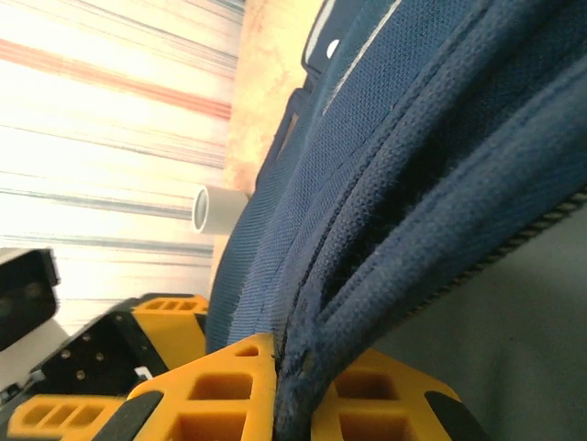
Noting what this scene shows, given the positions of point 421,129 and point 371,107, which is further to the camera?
point 371,107

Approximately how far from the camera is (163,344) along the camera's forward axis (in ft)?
0.71

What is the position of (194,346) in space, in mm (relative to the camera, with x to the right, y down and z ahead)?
(-60, 76, 213)

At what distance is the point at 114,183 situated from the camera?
0.65m

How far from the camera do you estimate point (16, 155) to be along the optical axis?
1.869 ft

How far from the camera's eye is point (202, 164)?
28.88 inches

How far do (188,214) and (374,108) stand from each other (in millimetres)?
687

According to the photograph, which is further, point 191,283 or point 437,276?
point 191,283

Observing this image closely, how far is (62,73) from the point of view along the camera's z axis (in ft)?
1.94

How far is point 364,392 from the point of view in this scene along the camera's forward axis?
0.240 ft

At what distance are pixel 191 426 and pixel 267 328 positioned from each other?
0.116ft

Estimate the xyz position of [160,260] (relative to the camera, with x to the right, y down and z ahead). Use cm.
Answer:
(-26.5, 8.1, 70.8)

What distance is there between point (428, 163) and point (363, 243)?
0.061ft

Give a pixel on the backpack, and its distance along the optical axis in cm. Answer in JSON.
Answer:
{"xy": [385, 211], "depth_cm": 6.6}

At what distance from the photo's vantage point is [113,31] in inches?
24.33

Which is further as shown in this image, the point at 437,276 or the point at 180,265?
the point at 180,265

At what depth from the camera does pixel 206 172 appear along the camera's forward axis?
0.74m

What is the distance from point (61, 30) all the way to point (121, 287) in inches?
17.65
